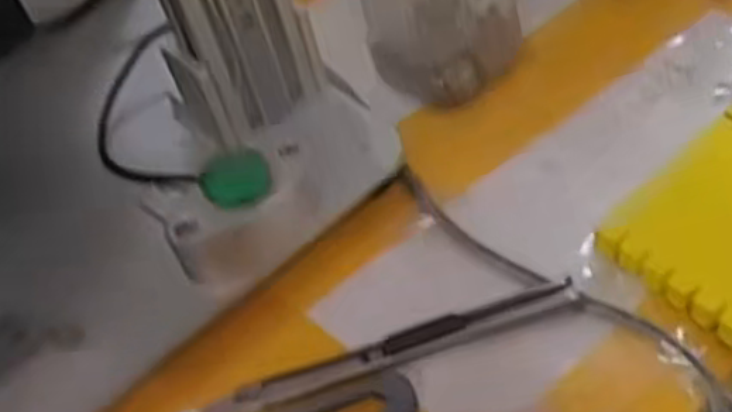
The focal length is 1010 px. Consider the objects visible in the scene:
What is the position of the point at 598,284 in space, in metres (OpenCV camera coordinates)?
(0.084, 0.028, 0.354)

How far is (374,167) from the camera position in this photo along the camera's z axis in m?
0.393

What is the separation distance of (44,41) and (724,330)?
307 mm

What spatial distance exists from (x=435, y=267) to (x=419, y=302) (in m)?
0.017

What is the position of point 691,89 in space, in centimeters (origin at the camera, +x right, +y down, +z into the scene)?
(13.8, -5.0, 41.4)

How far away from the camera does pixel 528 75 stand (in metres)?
0.432

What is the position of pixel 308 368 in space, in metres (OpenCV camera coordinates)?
(-0.019, 0.057, 0.357)

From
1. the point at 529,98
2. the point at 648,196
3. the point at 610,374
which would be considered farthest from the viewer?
the point at 529,98

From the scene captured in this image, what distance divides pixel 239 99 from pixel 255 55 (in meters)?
0.018

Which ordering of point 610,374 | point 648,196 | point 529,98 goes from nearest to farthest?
point 610,374, point 648,196, point 529,98

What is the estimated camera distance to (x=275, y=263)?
376 millimetres

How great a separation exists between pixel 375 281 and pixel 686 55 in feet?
0.569

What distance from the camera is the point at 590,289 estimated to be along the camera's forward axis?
13.95 inches

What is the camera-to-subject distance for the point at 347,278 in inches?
14.97

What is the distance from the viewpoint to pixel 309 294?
0.379 meters

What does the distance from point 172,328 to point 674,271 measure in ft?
0.587

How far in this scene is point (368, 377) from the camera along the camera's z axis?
34.9 centimetres

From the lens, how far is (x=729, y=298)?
329 millimetres

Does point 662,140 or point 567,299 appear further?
point 662,140

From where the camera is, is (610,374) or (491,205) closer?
(610,374)

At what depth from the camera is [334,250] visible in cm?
39.0

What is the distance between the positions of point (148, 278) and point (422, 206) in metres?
0.103
